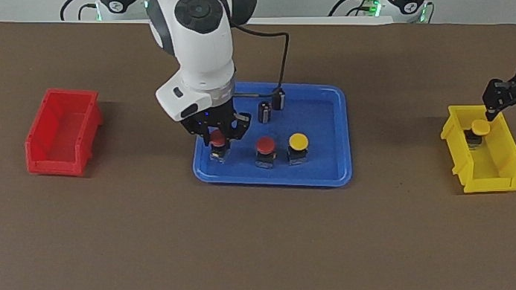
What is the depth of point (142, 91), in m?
1.104
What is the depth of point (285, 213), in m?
0.933
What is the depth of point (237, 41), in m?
1.205
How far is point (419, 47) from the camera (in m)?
1.203
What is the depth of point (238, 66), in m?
1.155
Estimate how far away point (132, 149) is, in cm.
101.3
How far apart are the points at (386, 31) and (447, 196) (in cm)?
49.1
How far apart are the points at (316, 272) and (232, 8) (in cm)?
50.9
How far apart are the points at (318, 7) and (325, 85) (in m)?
1.029
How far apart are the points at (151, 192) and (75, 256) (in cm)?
18.3
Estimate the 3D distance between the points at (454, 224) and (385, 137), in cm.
23.3
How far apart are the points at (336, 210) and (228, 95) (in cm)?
35.6
